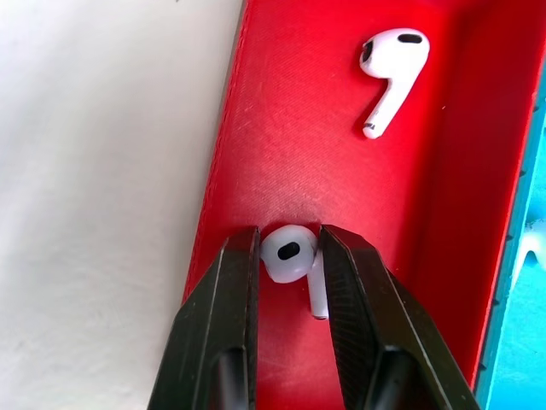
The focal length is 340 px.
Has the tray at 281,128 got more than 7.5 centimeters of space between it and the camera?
yep

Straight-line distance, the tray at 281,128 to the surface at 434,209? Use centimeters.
Roughly 5.9 centimeters.

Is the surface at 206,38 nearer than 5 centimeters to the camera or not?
nope

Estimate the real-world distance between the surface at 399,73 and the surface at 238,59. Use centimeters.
5.1 centimeters

